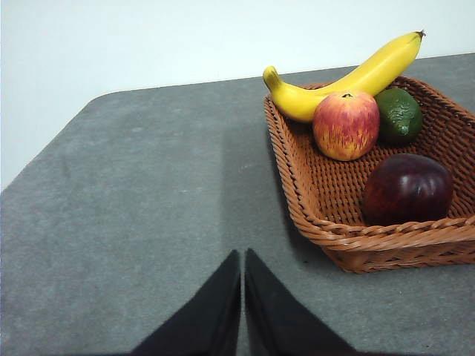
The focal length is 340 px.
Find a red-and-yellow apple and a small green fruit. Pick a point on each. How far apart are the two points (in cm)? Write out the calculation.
Red-and-yellow apple: pixel (346, 125), depth ≈ 33.8 cm
Small green fruit: pixel (399, 114), depth ≈ 35.7 cm
Gap in the image plane ≈ 6.3 cm
Depth gap = 35.7 − 33.8 = 1.9 cm
Total distance = √(gap in the image plane² + depth gap²) = √(6.3² + 1.9²) = 6.6 cm
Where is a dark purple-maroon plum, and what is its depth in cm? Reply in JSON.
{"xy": [407, 189], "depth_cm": 24.5}
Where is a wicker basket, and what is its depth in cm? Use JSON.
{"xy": [370, 241], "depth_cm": 20.4}
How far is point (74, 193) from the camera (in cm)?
38.8
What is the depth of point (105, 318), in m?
0.244
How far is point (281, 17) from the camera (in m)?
0.644
